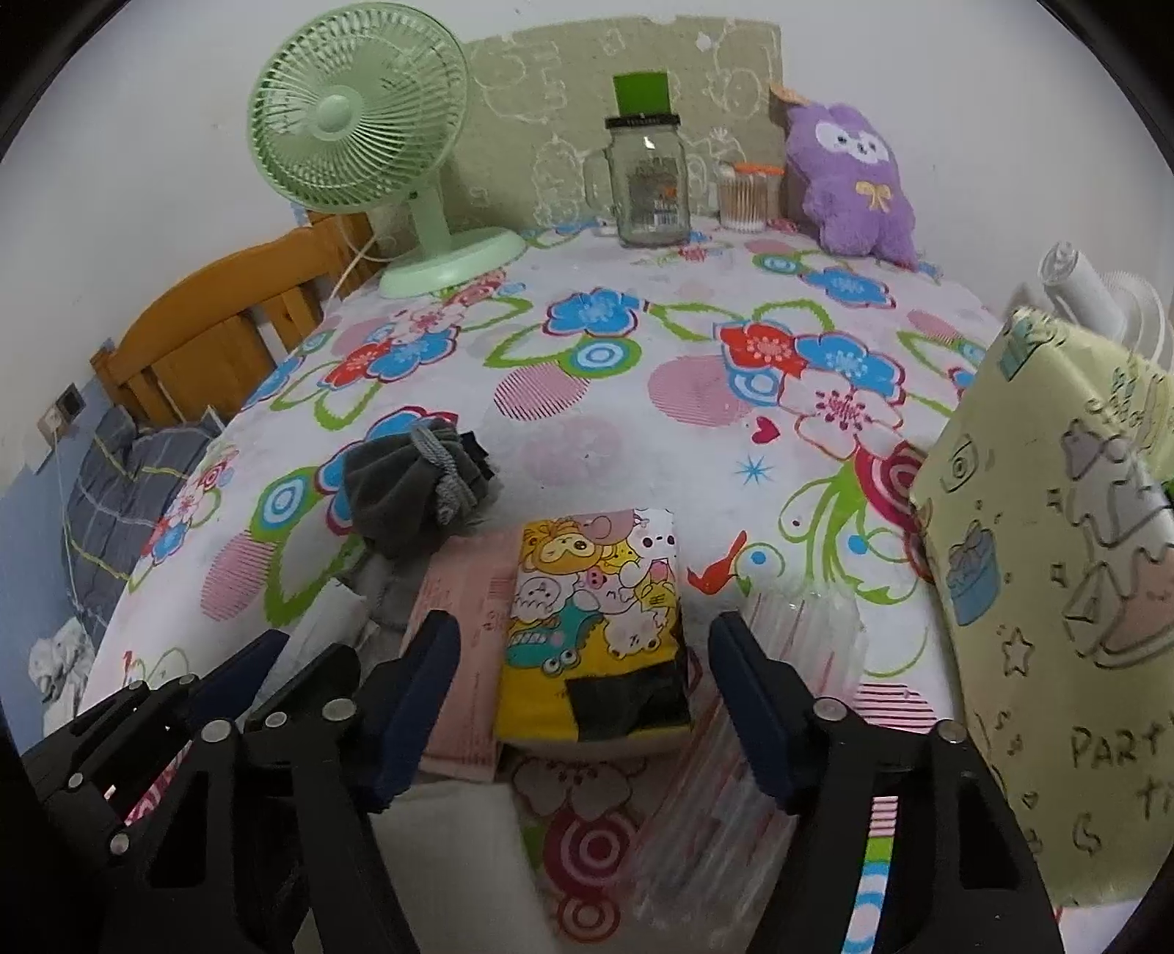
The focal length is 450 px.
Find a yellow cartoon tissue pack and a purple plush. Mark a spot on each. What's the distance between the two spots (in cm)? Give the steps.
Yellow cartoon tissue pack: at (596, 667), depth ≈ 11.3 cm
Purple plush: at (858, 203), depth ≈ 31.1 cm
Gap across the image ≈ 43.1 cm
Depth gap = 31.1 - 11.3 = 19.8 cm
Straight-line distance = √(gap across the image² + depth gap²) = √(43.1² + 19.8²) = 47.4 cm
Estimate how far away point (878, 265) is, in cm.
33.5
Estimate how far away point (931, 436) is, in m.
0.18
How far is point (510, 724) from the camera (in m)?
0.11
